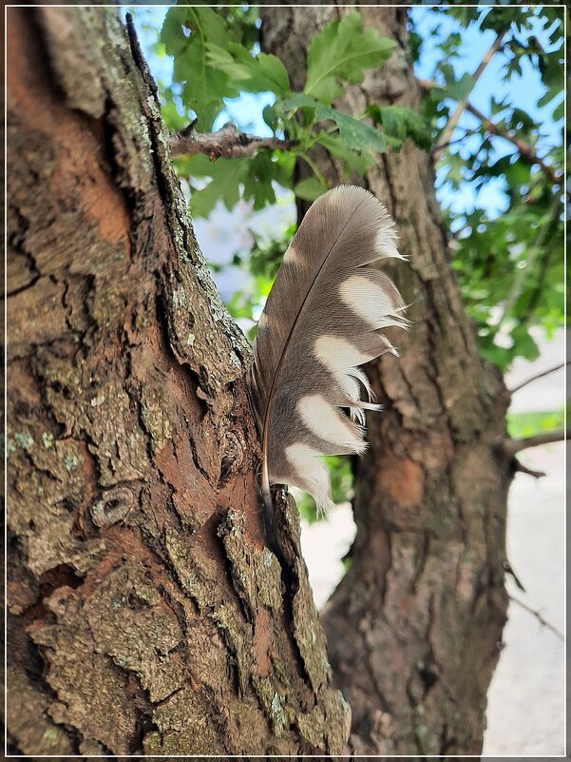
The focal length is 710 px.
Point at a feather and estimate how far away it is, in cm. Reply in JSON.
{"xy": [322, 340], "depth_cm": 24.2}
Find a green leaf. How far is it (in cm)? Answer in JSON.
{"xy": [343, 122], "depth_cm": 26.4}
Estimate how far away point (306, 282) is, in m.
0.24
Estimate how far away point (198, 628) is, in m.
0.23
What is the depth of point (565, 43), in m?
0.35
